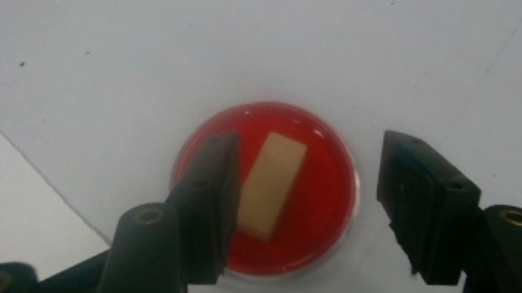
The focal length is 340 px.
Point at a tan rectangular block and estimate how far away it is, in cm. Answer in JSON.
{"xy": [268, 186], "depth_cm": 13.4}
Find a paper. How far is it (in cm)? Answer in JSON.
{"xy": [3, 188], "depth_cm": 15.4}
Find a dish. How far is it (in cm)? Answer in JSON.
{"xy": [320, 196], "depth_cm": 14.3}
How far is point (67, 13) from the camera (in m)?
0.199
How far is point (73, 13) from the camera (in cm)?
19.9
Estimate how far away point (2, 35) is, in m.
0.191
